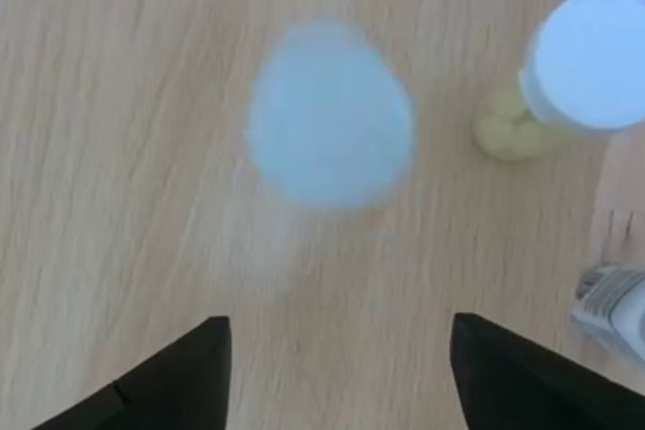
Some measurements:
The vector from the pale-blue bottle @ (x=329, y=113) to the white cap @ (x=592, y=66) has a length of 7.7 cm.
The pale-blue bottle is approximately 4.9 cm in width.
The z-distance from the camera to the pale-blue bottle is 16.0 cm.
